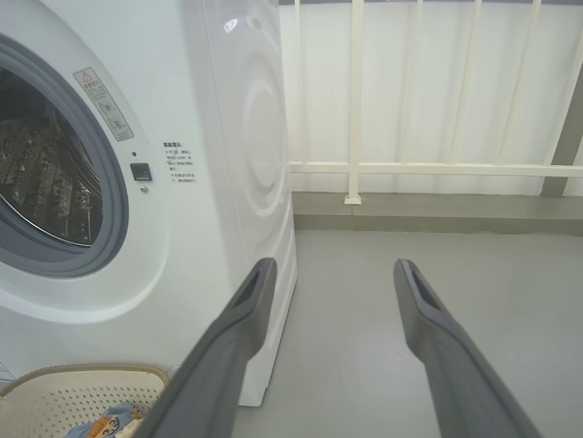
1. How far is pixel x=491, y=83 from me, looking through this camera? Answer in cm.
Approximately 105.7 centimetres
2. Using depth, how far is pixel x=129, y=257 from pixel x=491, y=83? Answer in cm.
Approximately 127.6 centimetres
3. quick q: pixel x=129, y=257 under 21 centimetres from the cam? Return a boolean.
False
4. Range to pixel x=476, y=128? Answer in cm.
Approximately 112.5 centimetres
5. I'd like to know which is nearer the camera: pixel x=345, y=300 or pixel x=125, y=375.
Pixel x=125, y=375
